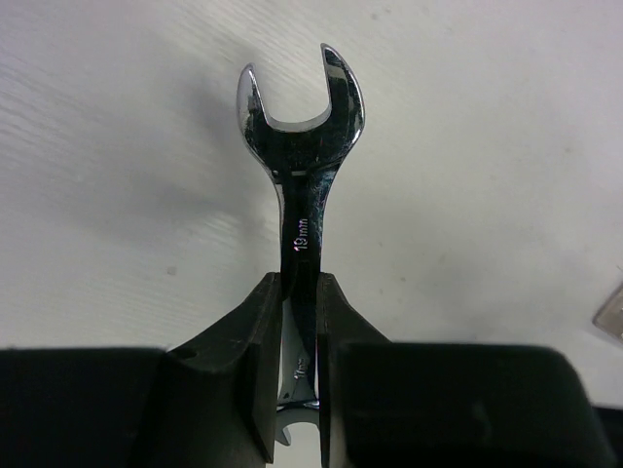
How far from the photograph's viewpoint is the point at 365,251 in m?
0.204

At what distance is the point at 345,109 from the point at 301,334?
7.7 centimetres

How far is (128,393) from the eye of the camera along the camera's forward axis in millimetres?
33

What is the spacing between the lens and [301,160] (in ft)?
0.383

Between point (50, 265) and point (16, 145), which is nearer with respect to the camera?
point (16, 145)

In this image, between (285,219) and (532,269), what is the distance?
8.70 inches

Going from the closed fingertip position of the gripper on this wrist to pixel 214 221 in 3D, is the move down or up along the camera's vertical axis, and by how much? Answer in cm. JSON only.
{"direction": "up", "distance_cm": 2.2}

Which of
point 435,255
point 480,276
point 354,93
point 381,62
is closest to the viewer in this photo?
point 354,93

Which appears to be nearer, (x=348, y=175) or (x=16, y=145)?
(x=16, y=145)

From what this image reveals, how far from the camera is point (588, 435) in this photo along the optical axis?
28 mm

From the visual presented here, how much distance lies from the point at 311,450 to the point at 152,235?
0.635 ft

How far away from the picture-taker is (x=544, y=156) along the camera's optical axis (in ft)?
0.725

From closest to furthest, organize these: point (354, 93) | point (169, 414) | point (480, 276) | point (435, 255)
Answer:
1. point (169, 414)
2. point (354, 93)
3. point (435, 255)
4. point (480, 276)

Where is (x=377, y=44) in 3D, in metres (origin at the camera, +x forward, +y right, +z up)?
(0.158, 0.029, 0.080)

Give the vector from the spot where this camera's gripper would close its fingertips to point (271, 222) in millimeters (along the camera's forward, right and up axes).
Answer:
(27, -12, 22)

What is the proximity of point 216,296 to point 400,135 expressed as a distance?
11.9 cm

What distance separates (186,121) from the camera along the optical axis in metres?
0.146

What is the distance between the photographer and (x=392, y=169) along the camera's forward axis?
0.188 meters

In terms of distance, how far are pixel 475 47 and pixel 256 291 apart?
0.499ft

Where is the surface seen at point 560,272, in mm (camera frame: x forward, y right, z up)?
(279, 189, -29)

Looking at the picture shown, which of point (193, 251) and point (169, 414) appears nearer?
point (169, 414)

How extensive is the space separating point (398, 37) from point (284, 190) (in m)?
0.093

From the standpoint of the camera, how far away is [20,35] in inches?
4.67

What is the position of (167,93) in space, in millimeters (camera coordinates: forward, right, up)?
(139, -52, 52)

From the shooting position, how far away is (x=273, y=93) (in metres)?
0.152

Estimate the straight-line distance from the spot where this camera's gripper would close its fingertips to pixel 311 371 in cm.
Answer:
3.7

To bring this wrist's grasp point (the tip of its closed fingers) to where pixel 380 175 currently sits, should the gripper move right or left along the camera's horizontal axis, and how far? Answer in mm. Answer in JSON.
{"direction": "right", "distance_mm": 41}
